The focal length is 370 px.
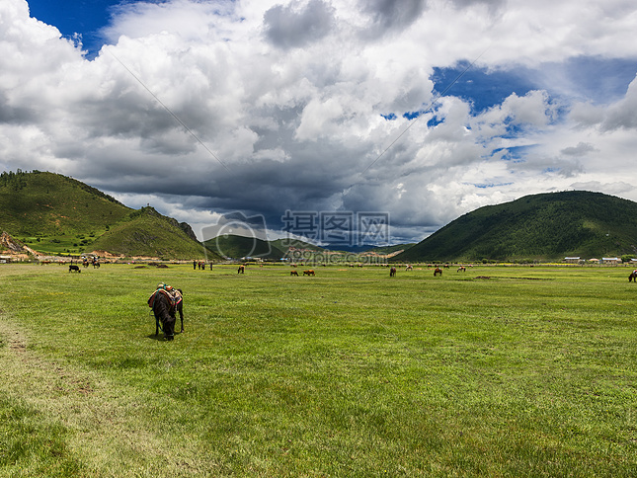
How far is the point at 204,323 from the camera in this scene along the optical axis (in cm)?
1865

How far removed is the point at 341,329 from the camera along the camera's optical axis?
1767cm

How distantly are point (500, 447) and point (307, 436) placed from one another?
11.6 feet

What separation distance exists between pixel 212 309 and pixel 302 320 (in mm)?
6789

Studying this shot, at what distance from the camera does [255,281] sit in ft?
162

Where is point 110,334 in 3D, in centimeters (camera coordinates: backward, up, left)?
(-1551, -416, 906)

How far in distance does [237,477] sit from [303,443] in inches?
58.8

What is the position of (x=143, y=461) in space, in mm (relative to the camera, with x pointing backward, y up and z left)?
(-6065, -3770, 2962)

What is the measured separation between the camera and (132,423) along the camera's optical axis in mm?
7414

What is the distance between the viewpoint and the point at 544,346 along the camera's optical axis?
15049 mm

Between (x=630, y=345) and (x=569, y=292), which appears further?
(x=569, y=292)

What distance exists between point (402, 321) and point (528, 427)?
12283 mm

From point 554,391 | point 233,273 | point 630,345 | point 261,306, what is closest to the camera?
point 554,391

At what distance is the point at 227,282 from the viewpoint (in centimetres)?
4617

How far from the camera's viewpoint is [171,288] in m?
16.6

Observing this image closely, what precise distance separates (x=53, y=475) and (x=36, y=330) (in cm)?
1354

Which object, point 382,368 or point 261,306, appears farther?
point 261,306

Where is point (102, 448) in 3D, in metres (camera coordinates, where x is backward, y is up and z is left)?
(-6.38, -3.76, 3.88)

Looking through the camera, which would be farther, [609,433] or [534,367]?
[534,367]

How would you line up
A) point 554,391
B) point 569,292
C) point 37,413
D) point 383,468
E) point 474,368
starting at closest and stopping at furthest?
1. point 383,468
2. point 37,413
3. point 554,391
4. point 474,368
5. point 569,292

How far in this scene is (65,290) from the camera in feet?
101

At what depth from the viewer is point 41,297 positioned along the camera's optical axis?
2618cm

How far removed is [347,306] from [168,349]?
14.5 m
